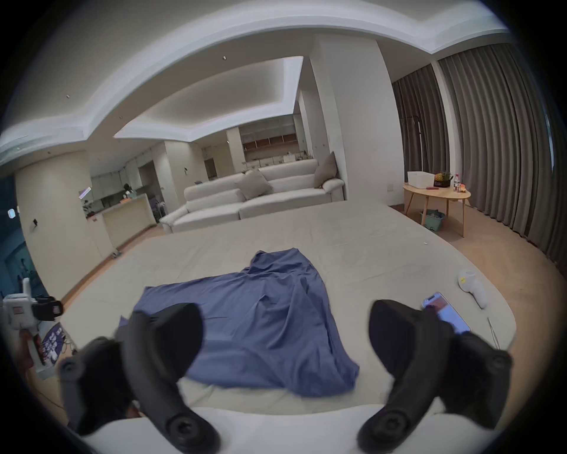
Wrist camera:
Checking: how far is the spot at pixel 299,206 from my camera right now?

2.01 m

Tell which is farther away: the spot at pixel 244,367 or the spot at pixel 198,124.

the spot at pixel 198,124

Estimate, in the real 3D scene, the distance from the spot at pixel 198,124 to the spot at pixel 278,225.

5.57 m

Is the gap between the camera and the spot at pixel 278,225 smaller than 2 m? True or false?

true

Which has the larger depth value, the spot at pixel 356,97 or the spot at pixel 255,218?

the spot at pixel 356,97

